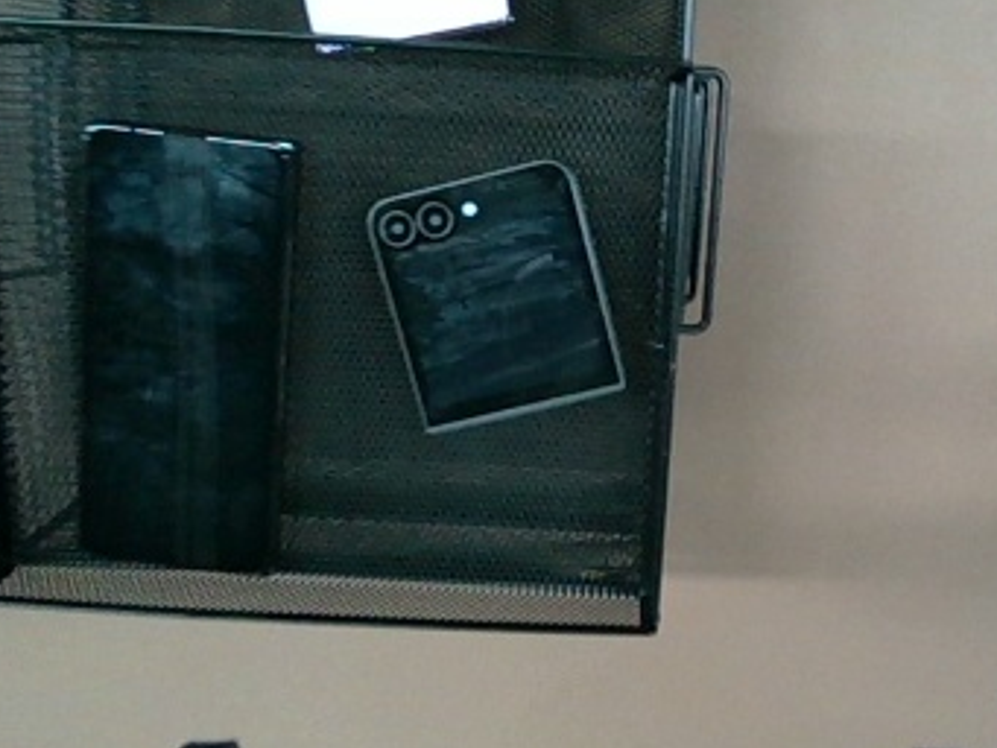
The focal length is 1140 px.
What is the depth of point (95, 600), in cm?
39.3
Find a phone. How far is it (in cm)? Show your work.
Position in the image: (191, 214)
Endpoints: (168, 564), (192, 132)
Span in the image = sqrt((192 - 168)^2 + (564 - 132)^2) = 433 px
True span: about 15.9 cm
Depth = focal length * true span / span in the image = 1140 * 15.9 / 433 = 41.9 cm
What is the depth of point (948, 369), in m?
0.536
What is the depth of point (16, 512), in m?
0.413
